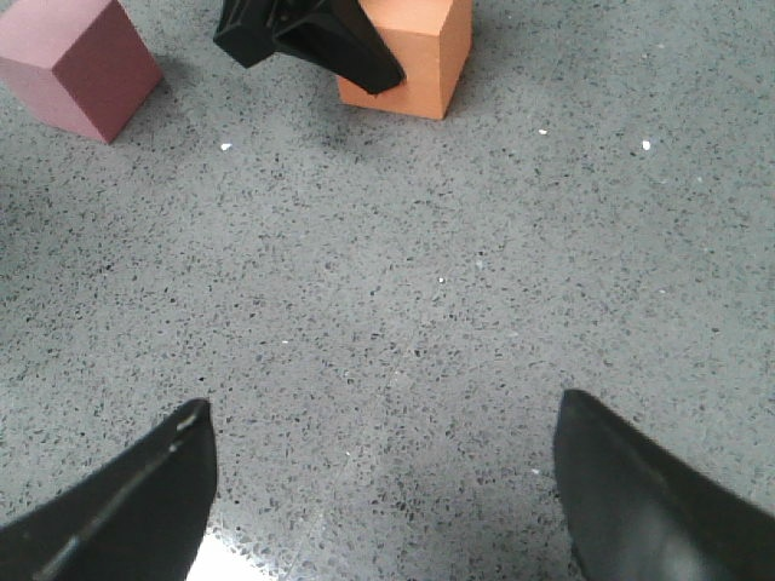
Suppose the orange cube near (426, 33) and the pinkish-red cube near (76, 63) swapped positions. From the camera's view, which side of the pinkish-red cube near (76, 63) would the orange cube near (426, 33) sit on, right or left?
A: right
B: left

B

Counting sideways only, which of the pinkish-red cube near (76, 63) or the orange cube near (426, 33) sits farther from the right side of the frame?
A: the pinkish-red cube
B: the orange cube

A

